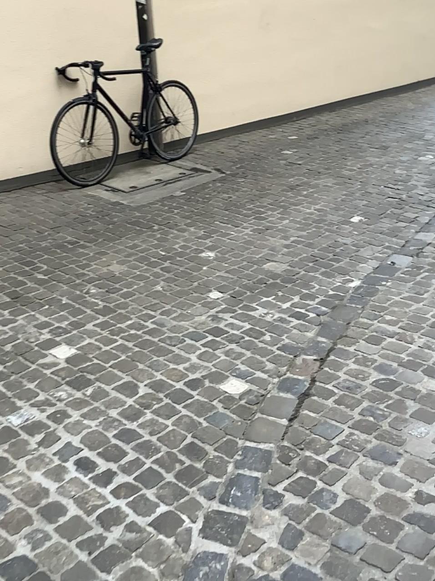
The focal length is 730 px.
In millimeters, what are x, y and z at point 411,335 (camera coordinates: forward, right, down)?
(3309, 859, 199)

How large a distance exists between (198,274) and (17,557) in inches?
85.2

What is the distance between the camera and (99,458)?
248 cm

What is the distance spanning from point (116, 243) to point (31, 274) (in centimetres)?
66

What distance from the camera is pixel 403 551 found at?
6.78 ft

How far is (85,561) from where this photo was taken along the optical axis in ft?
6.74

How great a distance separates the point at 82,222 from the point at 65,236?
0.27 meters

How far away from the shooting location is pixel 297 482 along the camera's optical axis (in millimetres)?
2356

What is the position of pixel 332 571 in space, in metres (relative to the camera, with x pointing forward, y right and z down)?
(2.01, 0.31, 0.76)

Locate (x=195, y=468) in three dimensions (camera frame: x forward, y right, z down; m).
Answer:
(2.43, -0.07, 0.59)

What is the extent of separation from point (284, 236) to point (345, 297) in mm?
964

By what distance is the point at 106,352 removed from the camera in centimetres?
315

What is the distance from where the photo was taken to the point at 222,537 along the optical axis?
2.15 meters

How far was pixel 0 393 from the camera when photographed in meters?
2.85

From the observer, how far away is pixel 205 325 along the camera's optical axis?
3.40m

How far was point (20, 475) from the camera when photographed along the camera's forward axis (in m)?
2.39
